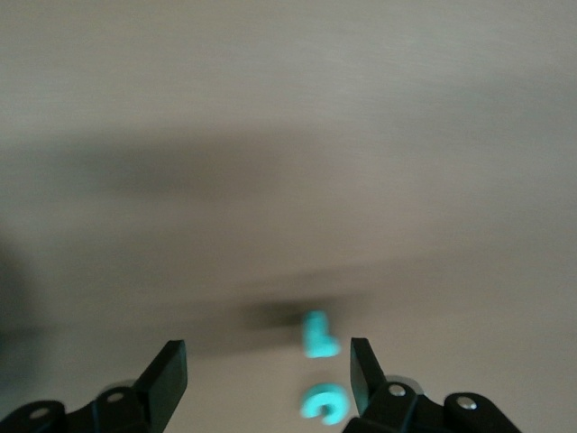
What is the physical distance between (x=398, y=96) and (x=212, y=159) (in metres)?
0.092

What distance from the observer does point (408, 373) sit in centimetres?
21.0

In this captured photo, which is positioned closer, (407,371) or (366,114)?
(366,114)

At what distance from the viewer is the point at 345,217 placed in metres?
0.178

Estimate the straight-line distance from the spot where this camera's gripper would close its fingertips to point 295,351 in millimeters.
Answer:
38

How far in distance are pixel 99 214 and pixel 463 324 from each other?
206 mm

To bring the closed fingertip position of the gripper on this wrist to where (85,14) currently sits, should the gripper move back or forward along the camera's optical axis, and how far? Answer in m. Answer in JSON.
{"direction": "back", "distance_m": 0.021}

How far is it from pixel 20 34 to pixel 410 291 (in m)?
0.218

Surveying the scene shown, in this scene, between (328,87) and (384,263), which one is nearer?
(328,87)

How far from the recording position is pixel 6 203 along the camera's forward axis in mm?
162

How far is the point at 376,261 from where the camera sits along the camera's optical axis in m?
0.186

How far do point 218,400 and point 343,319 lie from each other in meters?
0.088

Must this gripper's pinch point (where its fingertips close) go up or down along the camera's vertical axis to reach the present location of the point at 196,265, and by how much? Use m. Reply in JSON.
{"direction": "up", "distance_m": 0.039}

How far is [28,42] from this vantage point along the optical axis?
0.474ft

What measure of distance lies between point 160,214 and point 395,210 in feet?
0.384

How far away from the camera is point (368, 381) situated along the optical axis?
0.388ft

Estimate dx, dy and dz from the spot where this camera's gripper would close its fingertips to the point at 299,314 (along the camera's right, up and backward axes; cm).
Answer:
(1.5, 1.1, -2.8)

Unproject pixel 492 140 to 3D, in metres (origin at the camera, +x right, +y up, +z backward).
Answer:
(0.100, 0.040, -0.173)

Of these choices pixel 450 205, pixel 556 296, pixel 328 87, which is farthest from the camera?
pixel 556 296

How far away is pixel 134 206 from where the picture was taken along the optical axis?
16.7 cm

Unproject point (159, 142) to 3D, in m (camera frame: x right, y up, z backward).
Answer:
(-0.061, 0.036, -0.160)

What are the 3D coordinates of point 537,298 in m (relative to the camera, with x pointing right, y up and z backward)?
(0.144, -0.045, -0.202)

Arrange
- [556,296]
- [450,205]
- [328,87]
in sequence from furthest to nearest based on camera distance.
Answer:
[556,296]
[450,205]
[328,87]

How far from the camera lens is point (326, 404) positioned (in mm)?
208

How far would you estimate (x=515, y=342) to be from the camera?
0.688 feet

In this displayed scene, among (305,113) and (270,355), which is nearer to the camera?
(305,113)

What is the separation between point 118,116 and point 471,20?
16.4 cm
